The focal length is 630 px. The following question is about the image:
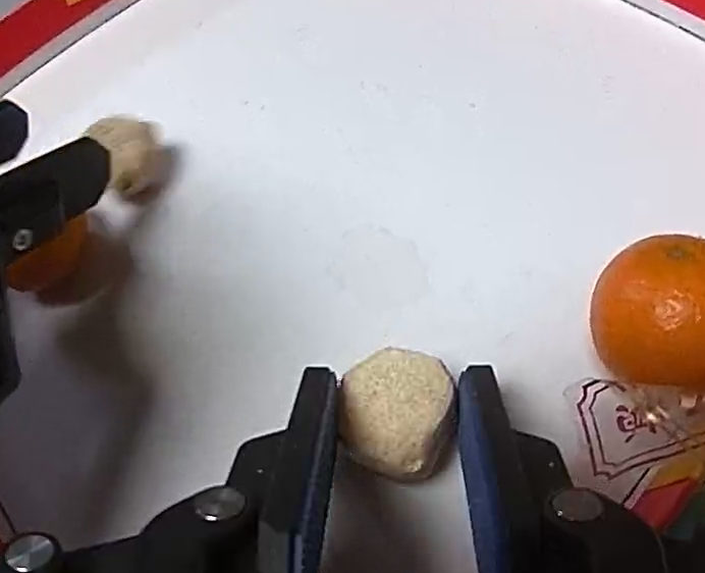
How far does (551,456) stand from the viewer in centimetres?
9.1

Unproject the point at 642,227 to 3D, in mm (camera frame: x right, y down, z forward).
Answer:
(72, -14, 144)

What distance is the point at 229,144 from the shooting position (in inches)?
7.05

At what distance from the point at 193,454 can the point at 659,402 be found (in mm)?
97

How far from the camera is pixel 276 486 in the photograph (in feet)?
0.296

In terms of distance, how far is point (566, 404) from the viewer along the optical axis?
12.6 centimetres

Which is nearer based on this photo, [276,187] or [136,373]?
[136,373]

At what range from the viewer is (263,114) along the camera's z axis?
184mm

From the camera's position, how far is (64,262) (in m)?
0.152

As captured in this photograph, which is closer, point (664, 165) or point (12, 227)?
point (12, 227)

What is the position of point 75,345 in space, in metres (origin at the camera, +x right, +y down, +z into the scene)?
(-0.072, 0.016, 0.151)

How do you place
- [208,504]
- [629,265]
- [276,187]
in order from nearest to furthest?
[208,504] < [629,265] < [276,187]

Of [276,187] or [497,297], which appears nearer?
[497,297]

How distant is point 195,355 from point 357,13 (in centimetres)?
13.2

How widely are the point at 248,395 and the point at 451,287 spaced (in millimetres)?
53

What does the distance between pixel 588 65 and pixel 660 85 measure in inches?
0.94

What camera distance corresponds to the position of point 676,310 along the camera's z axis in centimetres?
10.3

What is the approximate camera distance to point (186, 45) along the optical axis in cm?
21.1

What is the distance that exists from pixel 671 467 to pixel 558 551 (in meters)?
0.035

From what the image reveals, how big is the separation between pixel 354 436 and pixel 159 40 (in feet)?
0.562

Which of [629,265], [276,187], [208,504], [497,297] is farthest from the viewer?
[276,187]

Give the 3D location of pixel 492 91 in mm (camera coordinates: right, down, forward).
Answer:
(41, -57, 176)

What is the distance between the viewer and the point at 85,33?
0.228 meters
